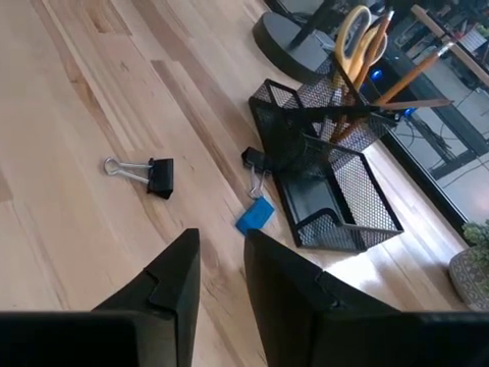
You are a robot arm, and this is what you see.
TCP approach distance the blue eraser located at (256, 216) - 0.177 m.
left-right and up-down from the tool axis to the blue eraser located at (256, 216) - Right: 0.043 m, then down: 0.078 m.
